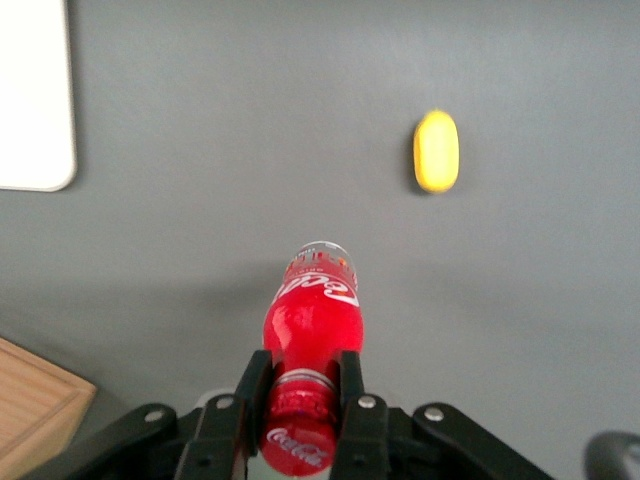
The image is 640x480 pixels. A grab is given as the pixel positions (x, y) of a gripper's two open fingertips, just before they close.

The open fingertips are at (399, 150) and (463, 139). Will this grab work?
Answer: Yes

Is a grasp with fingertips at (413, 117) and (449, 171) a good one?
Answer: No

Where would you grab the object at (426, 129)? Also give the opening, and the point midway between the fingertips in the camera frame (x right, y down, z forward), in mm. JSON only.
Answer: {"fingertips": [[403, 153], [460, 151]], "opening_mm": 67, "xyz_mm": [125, -102, 448]}

